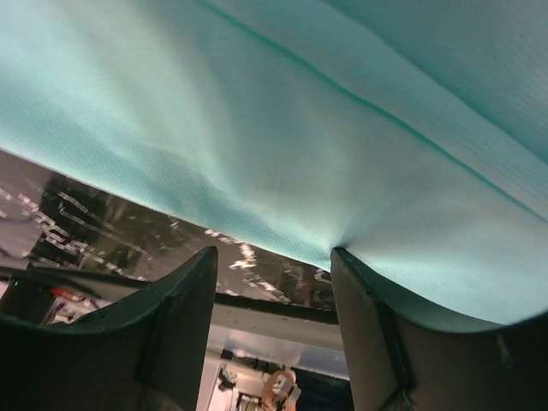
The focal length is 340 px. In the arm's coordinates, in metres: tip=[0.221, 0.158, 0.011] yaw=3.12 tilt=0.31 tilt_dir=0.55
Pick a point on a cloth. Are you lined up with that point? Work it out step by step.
Cloth: pixel (300, 128)
Going straight down, the gripper lands at: (276, 240)
Gap right in the image: about 0.007 m
Gap up in the image: about 0.068 m
Image right, in the arm's axes = (cos(yaw), sin(yaw)) = (cos(3.12), sin(3.12)) = (-1.000, 0.022)
Image up, in the arm's axes = (-sin(yaw), cos(yaw)) = (-0.022, -1.000)
Move = gap right * image right + gap up * image up = 0.007 * (-1.000, 0.022) + 0.068 * (-0.022, -1.000) = (-0.008, -0.068) m
Target = tip + move = (0.221, 0.158) + (-0.008, -0.068) = (0.213, 0.090) m
Distance to move = sqrt((-0.008)^2 + (-0.068)^2) = 0.068 m
Lined up (within 0.02 m)? 0.068 >= 0.02, so no
